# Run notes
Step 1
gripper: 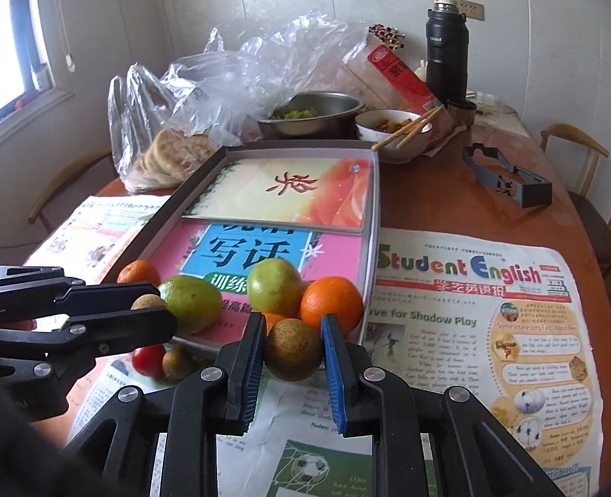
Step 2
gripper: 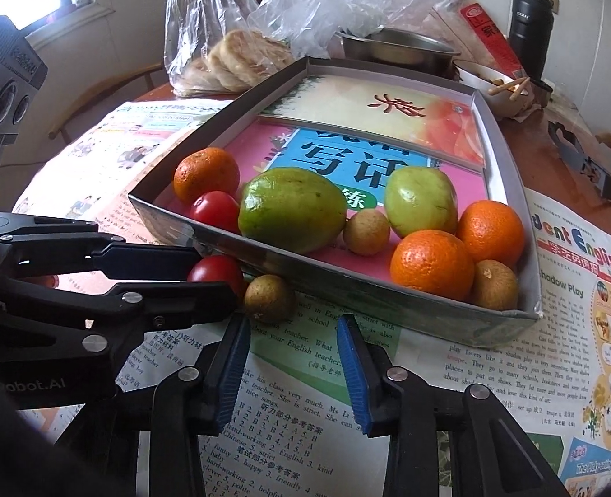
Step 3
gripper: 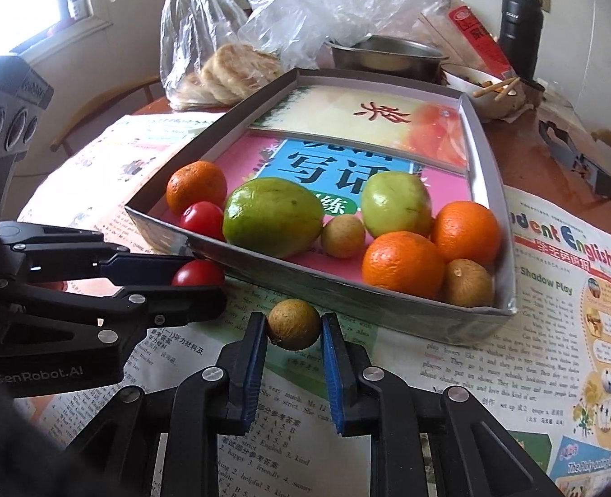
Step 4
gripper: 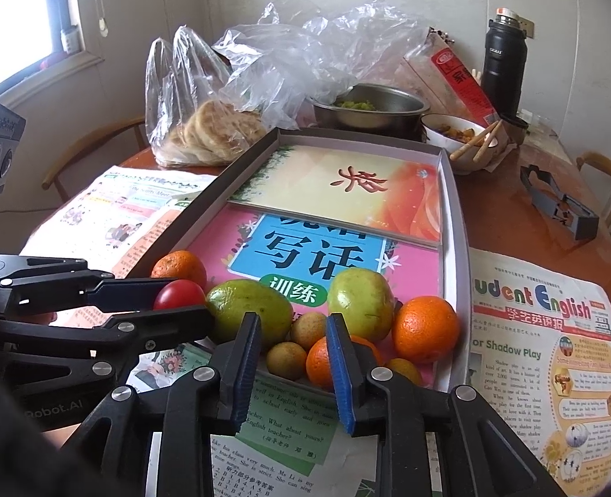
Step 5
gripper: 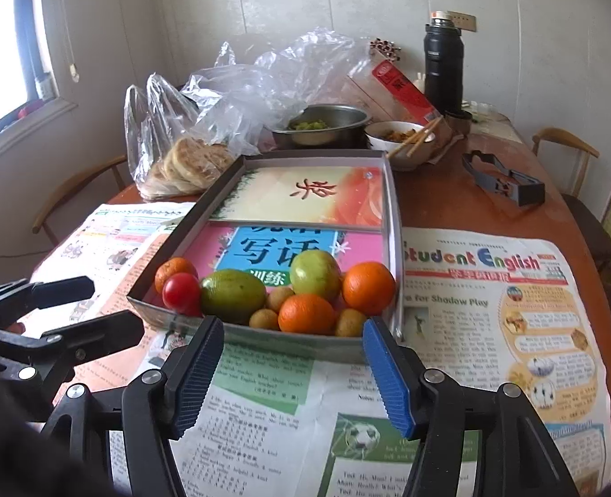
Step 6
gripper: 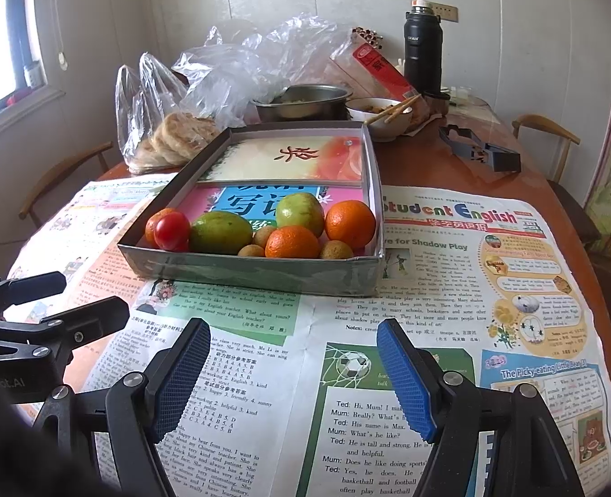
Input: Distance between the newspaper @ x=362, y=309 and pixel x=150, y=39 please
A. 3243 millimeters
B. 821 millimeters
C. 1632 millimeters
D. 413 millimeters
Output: C. 1632 millimeters
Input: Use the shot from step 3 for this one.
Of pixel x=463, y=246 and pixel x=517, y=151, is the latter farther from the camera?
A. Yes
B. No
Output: A. Yes
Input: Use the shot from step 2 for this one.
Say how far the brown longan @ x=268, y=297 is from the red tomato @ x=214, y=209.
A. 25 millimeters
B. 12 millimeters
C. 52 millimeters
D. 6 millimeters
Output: C. 52 millimeters
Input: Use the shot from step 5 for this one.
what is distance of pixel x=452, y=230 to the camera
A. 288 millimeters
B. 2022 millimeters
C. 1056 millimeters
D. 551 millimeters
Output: A. 288 millimeters
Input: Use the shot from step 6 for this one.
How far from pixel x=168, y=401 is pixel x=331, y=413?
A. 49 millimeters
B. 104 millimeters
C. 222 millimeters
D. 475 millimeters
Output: B. 104 millimeters
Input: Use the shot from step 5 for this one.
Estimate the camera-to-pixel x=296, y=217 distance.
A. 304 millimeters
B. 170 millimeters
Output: A. 304 millimeters
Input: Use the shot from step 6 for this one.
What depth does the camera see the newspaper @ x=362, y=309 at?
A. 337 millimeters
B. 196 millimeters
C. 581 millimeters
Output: B. 196 millimeters
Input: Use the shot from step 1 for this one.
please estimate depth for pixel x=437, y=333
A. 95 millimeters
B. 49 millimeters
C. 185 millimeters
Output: C. 185 millimeters
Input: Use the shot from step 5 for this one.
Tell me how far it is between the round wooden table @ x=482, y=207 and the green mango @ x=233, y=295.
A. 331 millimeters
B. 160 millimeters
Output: A. 331 millimeters
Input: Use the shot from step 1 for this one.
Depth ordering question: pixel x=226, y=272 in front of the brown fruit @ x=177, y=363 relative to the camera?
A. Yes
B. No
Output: B. No
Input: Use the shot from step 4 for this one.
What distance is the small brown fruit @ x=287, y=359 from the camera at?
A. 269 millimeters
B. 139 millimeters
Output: B. 139 millimeters
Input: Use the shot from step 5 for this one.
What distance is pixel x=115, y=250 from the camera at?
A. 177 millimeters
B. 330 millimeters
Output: B. 330 millimeters
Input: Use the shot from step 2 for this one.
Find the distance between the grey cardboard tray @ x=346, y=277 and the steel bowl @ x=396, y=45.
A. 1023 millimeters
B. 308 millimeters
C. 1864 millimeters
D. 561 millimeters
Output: B. 308 millimeters
